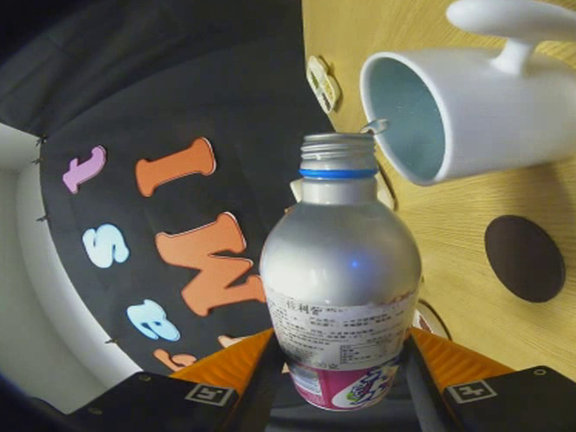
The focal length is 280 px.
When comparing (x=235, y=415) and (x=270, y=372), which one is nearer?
(x=235, y=415)

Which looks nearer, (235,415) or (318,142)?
(235,415)

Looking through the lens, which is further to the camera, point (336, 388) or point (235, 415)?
point (336, 388)

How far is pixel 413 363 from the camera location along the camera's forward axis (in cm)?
9.6

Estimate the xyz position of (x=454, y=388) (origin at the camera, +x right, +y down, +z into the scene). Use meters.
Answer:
(0.049, 0.062, 0.061)

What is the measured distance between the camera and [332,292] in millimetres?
88

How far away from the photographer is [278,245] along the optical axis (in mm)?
102

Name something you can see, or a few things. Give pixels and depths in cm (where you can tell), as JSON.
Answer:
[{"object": "bottle", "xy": [339, 273], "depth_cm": 8.8}, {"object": "dark round coaster", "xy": [524, 258]}, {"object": "white cup", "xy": [481, 117]}]

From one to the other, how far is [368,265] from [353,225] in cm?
1.6

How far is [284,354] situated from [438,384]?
75mm

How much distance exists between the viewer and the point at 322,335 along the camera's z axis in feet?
0.313

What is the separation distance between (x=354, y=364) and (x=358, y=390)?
0.99 inches

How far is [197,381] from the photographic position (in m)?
0.087

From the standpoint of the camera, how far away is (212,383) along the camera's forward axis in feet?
0.281

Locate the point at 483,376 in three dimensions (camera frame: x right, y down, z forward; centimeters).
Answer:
(6.8, 6.7, 6.8)

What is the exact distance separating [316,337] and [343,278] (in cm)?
3.2

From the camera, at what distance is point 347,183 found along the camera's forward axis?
0.095m

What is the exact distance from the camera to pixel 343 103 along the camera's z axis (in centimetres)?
45.0
